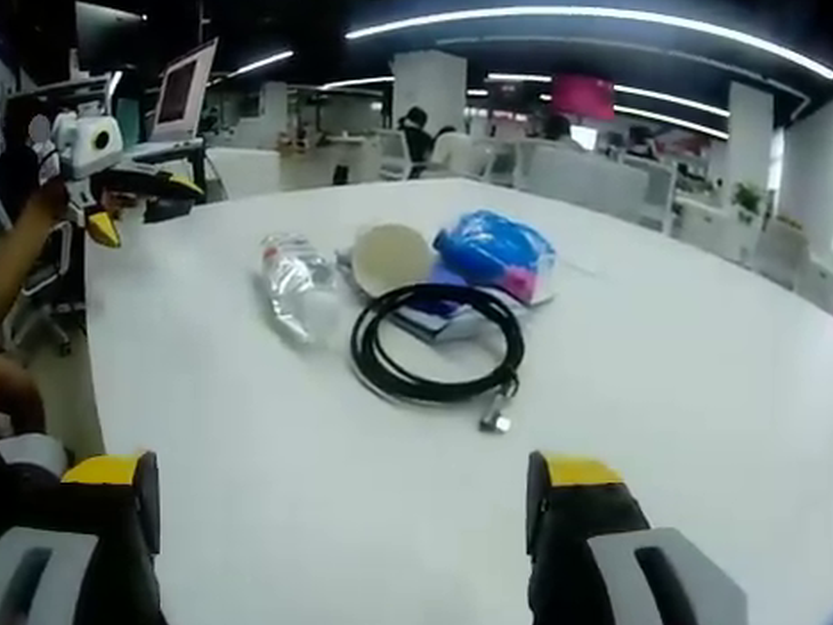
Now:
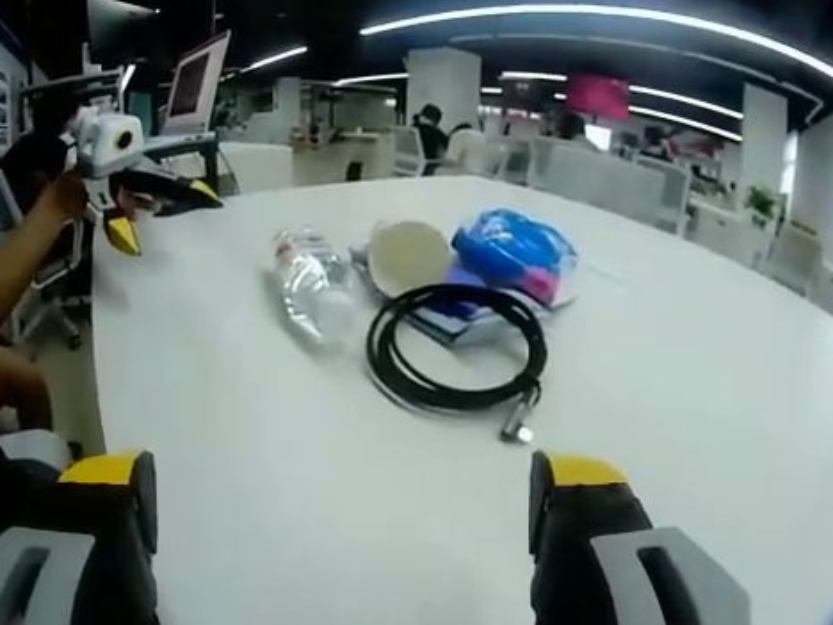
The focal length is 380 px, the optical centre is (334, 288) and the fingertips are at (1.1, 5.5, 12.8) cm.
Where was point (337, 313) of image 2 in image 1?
[323, 312]
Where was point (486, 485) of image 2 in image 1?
[469, 475]
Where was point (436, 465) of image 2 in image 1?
[418, 454]
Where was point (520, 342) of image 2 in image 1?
[499, 338]
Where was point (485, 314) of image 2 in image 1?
[464, 311]
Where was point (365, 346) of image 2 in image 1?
[350, 343]
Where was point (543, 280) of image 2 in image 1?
[522, 278]
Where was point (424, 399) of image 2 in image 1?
[406, 393]
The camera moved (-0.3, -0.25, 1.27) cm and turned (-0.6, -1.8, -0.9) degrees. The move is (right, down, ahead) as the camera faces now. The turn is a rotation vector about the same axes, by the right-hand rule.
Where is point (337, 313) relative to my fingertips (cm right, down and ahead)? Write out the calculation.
Match in image 1: (323, 312)
Lens distortion: small
Corrected for the turn = (323, 312) rotated by (0.6, 1.8, 0.9) degrees = (335, 308)
Shift in y = 308 − 313 = -5 px, too small to triangulate
Depth ≈ 26.1 cm
Right of the camera = (x − centre x) × depth / focal length = (337 − 334) × 26.1 / 380 = 0.2 cm
Down from the camera = (y − centre y) × depth / focal length = (313 − 288) × 26.1 / 380 = 1.7 cm
From the fingertips = (right, down, depth) − fingertips = (0.2, 1.7, 26.1) − (1.1, 5.5, 12.8) = (-0.9, -3.8, 13.3) cm
Between the fingers? no
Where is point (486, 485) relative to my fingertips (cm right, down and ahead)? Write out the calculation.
Match in image 1: (469, 475)
Lens distortion: too large to triangulate
Depth ≈ 16.8 cm
Right of the camera ≈ 8.0 cm
Down from the camera ≈ 10.3 cm
From the fingertips = (right, down, depth) − fingertips = (8.0, 10.3, 16.8) − (1.1, 5.5, 12.8) = (6.9, 4.8, 4.0) cm
Between the fingers? no
